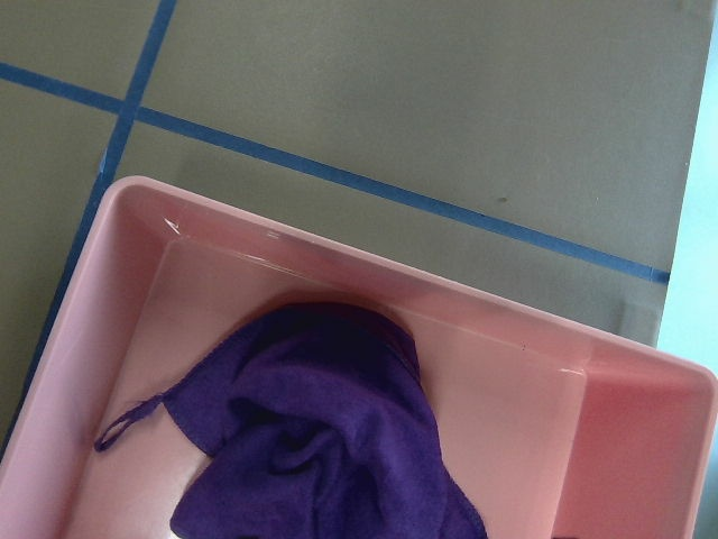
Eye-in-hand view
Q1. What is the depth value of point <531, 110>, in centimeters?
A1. 38.8

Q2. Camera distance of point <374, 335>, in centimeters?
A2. 32.7

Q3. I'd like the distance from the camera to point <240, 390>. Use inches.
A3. 11.8

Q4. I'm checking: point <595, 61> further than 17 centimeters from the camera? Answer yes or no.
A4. Yes

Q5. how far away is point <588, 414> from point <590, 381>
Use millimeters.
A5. 23

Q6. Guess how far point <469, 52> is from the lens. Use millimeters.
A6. 383

